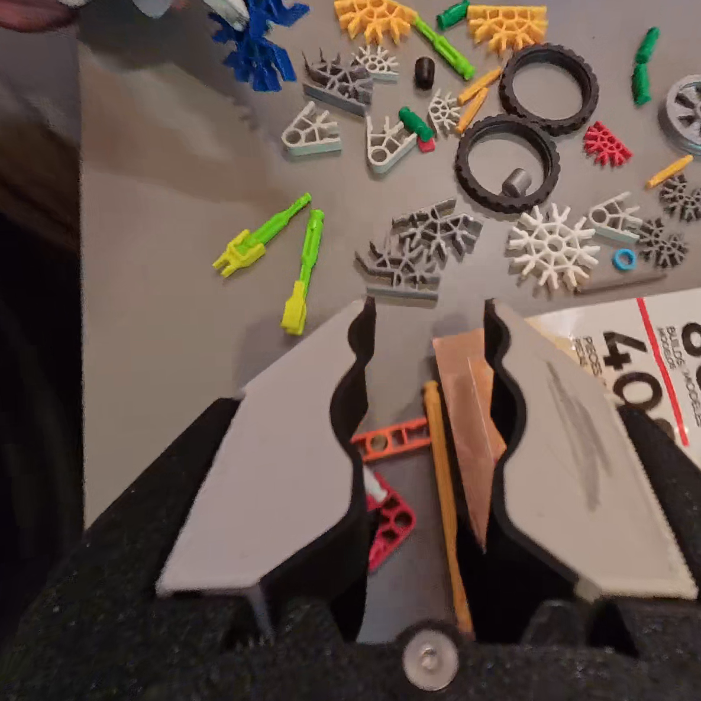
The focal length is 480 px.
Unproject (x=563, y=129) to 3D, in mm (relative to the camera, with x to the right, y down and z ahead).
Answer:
(95, -98, 199)

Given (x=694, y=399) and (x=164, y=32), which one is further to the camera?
(x=164, y=32)

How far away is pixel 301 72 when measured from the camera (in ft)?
0.72

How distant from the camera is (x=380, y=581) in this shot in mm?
168

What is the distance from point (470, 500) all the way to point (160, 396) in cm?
12.0

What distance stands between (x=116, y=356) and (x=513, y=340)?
0.498ft

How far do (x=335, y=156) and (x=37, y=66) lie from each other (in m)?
0.25

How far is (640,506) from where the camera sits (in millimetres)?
66

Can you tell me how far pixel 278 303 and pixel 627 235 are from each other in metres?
0.15

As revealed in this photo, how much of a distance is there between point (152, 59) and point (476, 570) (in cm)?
24.9

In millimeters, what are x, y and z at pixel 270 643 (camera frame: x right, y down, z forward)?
(-11, 41, 69)

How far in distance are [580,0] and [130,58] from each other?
0.21 m

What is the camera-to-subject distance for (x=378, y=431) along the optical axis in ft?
0.57

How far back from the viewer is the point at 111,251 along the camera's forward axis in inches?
8.15

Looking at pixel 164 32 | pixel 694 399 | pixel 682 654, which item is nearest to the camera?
pixel 682 654

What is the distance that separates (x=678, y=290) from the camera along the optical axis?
18.2 cm

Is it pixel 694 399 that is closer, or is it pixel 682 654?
pixel 682 654

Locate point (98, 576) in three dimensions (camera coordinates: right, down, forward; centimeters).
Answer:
(-3.2, 3.0, 7.0)

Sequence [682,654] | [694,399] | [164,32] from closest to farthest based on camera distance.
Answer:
[682,654] < [694,399] < [164,32]

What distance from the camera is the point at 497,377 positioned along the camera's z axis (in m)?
0.10

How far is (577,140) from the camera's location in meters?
0.20

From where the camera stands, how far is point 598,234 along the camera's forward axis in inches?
7.50
